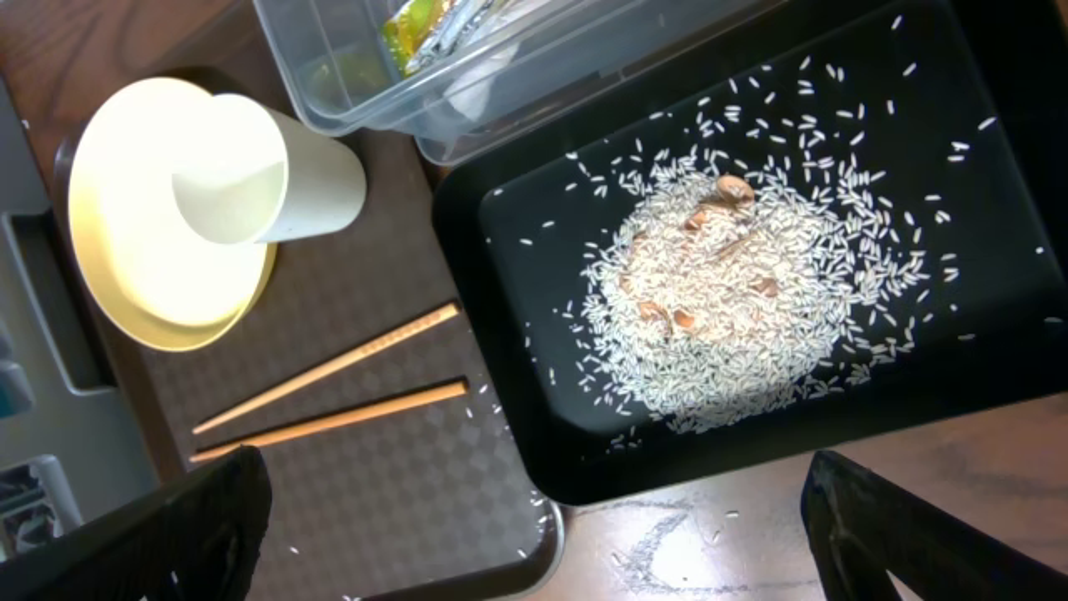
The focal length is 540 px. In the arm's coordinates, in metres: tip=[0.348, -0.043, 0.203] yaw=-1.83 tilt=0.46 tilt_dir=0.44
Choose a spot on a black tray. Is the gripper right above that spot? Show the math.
Black tray: pixel (988, 50)
Spot straight below the gripper: (647, 332)
Error right in the picture: about 0.143 m
Error up in the picture: about 0.132 m
Picture right, in the arm's axes = (cos(yaw), sin(yaw)) = (cos(-1.83), sin(-1.83)) = (-0.256, -0.967)
Picture up, in the arm's axes = (-sin(yaw), cos(yaw)) = (0.967, -0.256)
Move = error right * picture right + error up * picture up = 0.143 * (-0.256, -0.967) + 0.132 * (0.967, -0.256) = (0.091, -0.172) m
New position = tip + move = (0.348, -0.043) + (0.091, -0.172) = (0.439, -0.215) m
Length of the move = sqrt(0.091^2 + (-0.172)^2) = 0.195 m
Lined up (within 0.02 m)? 0.195 >= 0.02, so no
